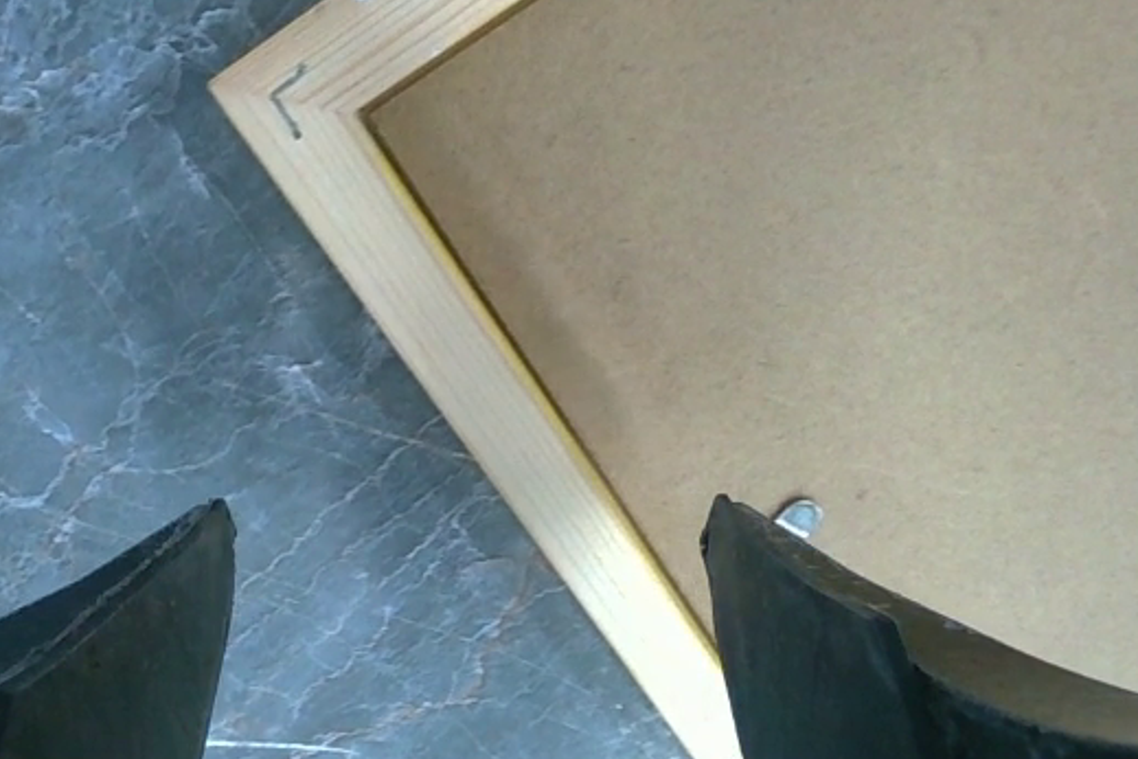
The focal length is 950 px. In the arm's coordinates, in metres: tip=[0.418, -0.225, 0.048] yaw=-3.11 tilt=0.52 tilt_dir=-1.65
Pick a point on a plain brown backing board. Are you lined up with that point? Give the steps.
Plain brown backing board: pixel (904, 180)
Where the gripper would land: (464, 461)
Gap right in the picture ≈ 0.078 m
Gap up in the picture ≈ 0.049 m
Picture right, in the arm's axes = (cos(yaw), sin(yaw)) = (cos(-3.11), sin(-3.11)) = (-1.000, -0.032)
Picture up, in the arm's axes = (-sin(yaw), cos(yaw)) = (0.032, -1.000)
Move = gap right × picture right + gap up × picture up = 0.078 × (-1.000, -0.032) + 0.049 × (0.032, -1.000) = (-0.076, -0.051) m
New position = tip + move = (0.418, -0.225) + (-0.076, -0.051) = (0.342, -0.276) m
Length of the move = √((-0.076)² + (-0.051)²) = 0.092 m
Lined up (within 0.02 m)? 0.092 ≥ 0.02, so no
